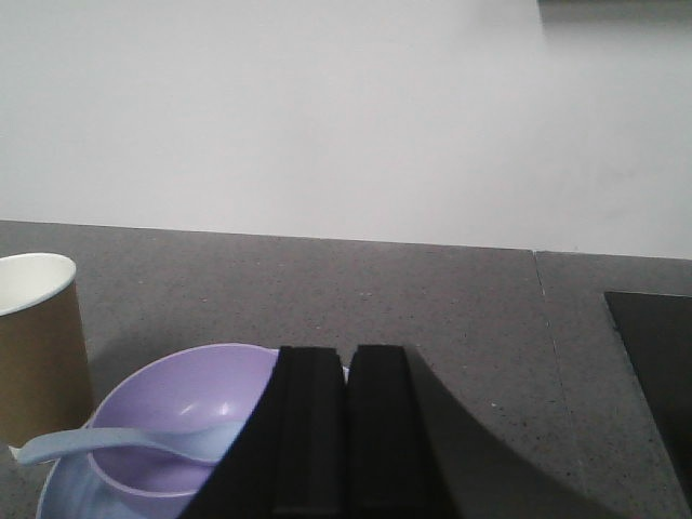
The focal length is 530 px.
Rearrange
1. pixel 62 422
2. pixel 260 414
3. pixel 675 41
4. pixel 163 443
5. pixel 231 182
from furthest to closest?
pixel 231 182, pixel 675 41, pixel 62 422, pixel 163 443, pixel 260 414

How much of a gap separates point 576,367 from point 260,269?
0.361 meters

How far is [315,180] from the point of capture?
0.698 meters

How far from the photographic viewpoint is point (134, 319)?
554 mm

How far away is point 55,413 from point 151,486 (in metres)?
0.093

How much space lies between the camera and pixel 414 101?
62.8 centimetres

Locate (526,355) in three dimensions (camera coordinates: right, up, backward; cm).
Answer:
(15.8, -9.9, -47.4)

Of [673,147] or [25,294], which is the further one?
[673,147]

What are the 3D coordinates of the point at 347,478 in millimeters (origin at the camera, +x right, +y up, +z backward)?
(0, -33, -76)

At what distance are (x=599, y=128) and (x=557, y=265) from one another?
0.524 feet

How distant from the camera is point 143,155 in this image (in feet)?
2.432

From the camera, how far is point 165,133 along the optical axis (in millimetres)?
721

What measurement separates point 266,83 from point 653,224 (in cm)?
48.6

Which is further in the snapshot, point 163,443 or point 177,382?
point 177,382

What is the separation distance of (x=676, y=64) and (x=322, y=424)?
61.7 cm

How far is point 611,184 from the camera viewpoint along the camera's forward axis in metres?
0.614

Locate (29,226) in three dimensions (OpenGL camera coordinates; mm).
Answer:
(-472, 24, -807)

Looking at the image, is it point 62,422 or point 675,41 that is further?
point 675,41

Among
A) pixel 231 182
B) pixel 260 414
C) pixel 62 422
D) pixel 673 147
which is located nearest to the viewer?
pixel 260 414

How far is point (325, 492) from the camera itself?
0.237ft

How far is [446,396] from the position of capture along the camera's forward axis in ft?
0.304

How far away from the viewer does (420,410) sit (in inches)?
3.43

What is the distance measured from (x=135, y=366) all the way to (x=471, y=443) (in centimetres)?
46.1
